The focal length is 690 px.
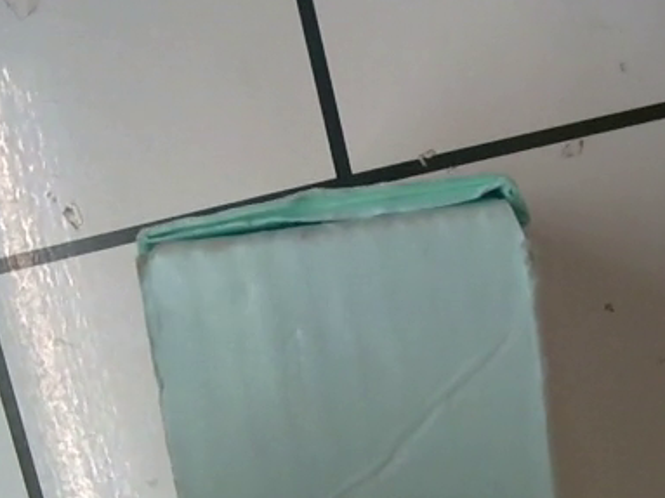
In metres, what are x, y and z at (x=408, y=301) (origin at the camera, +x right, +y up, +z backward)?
(0.008, -0.006, -0.075)

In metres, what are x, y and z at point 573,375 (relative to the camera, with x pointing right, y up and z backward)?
(0.061, -0.032, -0.167)

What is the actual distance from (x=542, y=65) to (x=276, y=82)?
6.5 centimetres

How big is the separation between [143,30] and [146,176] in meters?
0.036

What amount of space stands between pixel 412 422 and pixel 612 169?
115 mm

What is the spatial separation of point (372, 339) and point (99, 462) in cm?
13.3

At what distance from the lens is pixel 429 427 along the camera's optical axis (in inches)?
2.92

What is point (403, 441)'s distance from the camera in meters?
0.075

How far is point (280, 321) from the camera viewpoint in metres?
0.075

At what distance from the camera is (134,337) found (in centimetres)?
17.9

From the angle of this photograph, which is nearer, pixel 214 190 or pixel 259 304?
pixel 259 304

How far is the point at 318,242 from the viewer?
0.248ft

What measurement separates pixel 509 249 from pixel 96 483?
0.148m

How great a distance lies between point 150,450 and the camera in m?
0.179

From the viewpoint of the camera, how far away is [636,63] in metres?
0.164

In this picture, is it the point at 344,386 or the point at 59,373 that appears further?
the point at 59,373

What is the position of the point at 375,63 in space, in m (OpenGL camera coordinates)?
(0.011, 0.045, -0.171)

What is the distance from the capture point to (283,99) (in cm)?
17.4

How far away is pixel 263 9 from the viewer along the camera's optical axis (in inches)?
6.87

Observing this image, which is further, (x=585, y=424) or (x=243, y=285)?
(x=585, y=424)
